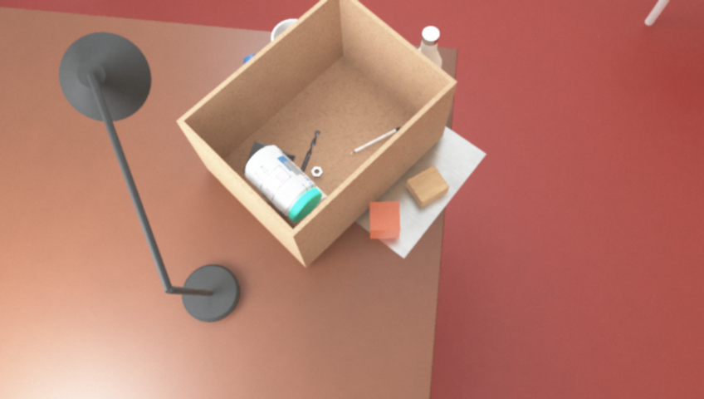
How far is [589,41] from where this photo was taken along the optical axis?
2.145m

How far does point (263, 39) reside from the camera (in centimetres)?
136.9

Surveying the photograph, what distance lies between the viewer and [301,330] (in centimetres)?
114.7

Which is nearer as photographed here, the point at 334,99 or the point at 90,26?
the point at 334,99

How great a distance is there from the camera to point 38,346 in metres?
1.151

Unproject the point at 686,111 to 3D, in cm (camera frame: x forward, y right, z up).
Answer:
(204.2, 113.5, 29.7)

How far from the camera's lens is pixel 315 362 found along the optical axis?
1.127 m

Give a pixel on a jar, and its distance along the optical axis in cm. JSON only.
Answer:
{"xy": [283, 183], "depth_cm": 100.7}

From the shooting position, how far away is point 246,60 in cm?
131.1

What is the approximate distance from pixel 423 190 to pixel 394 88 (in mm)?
232

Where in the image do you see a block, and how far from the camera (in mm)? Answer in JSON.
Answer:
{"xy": [427, 186], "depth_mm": 1201}

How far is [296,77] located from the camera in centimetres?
125.7

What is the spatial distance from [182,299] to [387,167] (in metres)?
0.468

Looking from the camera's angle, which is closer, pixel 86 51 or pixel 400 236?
pixel 86 51

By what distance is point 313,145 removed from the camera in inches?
45.85

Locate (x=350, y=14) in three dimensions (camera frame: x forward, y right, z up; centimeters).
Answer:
(117.4, -0.2, 36.0)

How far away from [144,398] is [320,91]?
27.94 inches

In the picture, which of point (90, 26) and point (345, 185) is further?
point (90, 26)

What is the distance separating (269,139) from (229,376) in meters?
0.488
